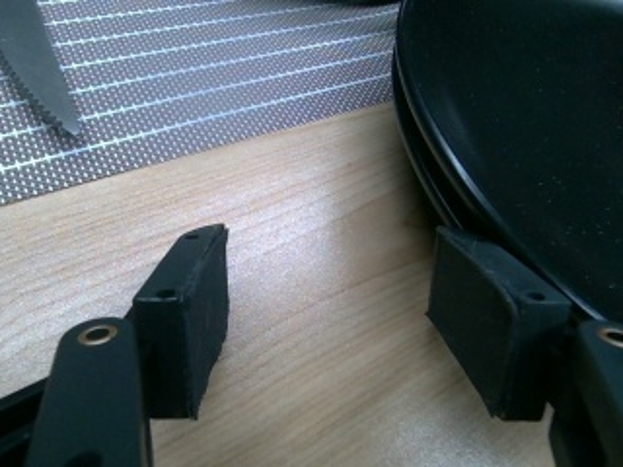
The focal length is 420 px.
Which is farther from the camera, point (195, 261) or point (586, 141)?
point (586, 141)

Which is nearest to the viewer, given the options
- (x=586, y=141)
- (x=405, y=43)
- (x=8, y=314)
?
(x=8, y=314)

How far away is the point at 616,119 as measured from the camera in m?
0.16

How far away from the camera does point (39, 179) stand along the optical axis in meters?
0.11

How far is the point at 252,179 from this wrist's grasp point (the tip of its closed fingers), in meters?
0.04

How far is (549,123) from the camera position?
0.484ft

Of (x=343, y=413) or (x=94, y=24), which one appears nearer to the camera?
(x=343, y=413)

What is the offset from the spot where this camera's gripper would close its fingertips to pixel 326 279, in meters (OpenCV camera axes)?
(0.000, 0.005, 0.006)

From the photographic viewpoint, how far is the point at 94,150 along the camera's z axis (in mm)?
124

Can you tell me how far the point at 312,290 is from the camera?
11.7 centimetres

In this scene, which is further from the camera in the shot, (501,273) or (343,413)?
(343,413)

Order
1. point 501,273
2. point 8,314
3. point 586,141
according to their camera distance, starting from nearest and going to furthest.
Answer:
point 501,273
point 8,314
point 586,141

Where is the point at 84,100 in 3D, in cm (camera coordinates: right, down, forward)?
(-7.4, -4.3, 13.3)

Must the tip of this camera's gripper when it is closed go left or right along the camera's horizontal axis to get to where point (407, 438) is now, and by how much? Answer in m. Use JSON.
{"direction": "right", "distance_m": 0.019}

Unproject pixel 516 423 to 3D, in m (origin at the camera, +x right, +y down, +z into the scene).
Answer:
(0.050, 0.047, 0.106)

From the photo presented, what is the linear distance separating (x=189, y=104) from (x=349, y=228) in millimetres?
69

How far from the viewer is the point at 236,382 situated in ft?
0.33

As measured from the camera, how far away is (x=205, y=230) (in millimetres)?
92

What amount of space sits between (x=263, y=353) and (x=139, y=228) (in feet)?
0.16

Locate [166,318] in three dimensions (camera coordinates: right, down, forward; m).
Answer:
(-0.023, 0.013, 0.066)

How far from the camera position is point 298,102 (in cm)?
15.5

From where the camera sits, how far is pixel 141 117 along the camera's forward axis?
0.441 ft

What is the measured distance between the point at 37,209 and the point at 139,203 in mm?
26

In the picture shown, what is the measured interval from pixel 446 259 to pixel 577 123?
101mm

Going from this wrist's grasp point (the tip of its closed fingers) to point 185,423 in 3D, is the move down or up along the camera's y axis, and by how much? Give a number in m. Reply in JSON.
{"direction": "down", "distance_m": 0.035}

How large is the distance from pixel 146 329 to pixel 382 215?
0.09 meters

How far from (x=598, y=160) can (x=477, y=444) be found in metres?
0.10
